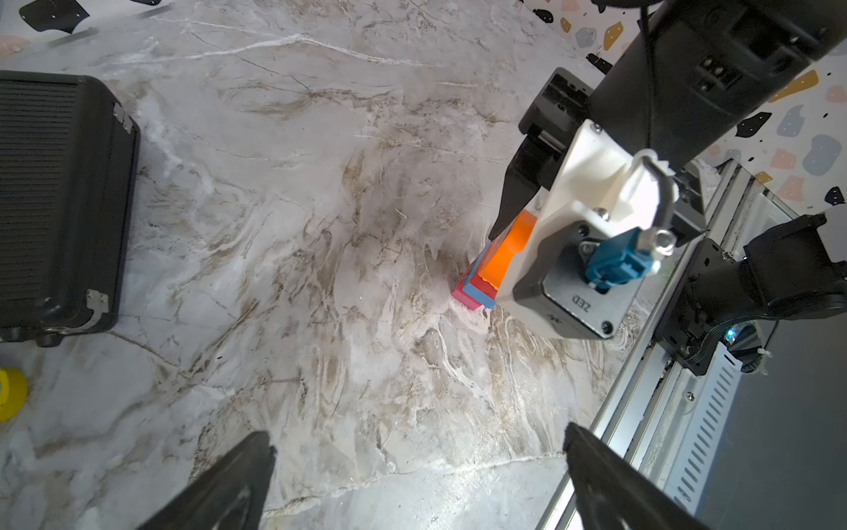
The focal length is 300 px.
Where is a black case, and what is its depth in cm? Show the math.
Pixel: (69, 133)
Endpoints: (70, 75), (70, 334)
Span in the image = 334 − 75 = 259 px
Physical span ≈ 20.5 cm
Depth = focal length × physical span ÷ span in the image = 300 × 20.5 ÷ 259 = 23.7 cm
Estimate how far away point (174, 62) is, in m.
0.364
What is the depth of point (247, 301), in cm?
29.1
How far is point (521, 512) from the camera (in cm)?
28.0
